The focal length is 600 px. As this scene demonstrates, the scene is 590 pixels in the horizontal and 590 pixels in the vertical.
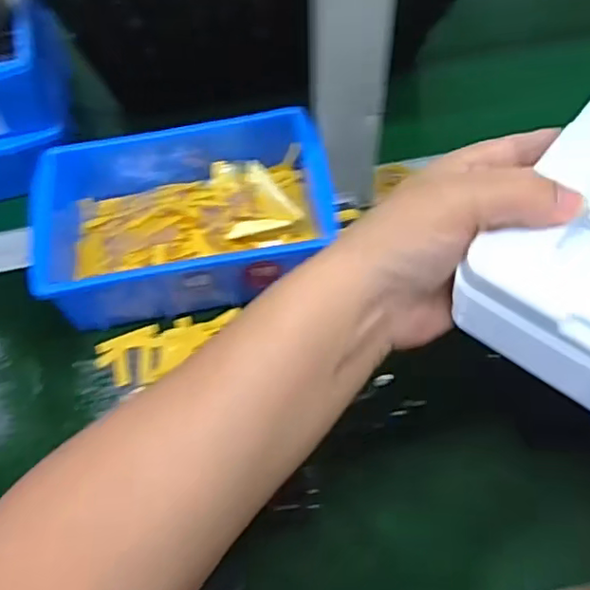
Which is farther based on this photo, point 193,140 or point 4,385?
point 193,140

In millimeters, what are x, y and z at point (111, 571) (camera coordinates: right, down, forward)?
(-67, 101, 220)

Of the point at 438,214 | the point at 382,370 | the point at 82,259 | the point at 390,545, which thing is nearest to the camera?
the point at 438,214

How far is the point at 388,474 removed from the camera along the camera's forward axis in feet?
1.191

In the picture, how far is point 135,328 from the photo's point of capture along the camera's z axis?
17.07 inches

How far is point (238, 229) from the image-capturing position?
1.429 ft

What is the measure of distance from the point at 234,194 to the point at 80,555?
313mm

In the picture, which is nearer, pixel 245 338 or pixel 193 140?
pixel 245 338

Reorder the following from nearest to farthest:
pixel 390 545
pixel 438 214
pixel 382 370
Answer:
pixel 438 214, pixel 390 545, pixel 382 370

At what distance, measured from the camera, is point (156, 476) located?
230mm

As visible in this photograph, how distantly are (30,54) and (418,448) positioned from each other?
38.4cm

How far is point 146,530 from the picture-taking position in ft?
0.739

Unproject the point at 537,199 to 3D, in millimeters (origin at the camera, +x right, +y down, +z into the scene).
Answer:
(89, -35, 221)

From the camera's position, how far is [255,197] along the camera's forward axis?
0.456 m

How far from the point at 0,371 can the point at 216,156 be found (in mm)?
226

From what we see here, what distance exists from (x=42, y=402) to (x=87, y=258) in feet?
0.359

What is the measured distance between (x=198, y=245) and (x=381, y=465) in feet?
0.647

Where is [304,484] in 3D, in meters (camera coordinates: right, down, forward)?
(0.005, 0.108, 0.345)

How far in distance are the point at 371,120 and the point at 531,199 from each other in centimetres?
21.3

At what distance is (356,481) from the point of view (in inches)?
14.08

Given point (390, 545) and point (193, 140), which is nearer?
point (390, 545)

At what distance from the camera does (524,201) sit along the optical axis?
0.724 ft

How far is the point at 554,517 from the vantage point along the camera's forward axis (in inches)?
13.90
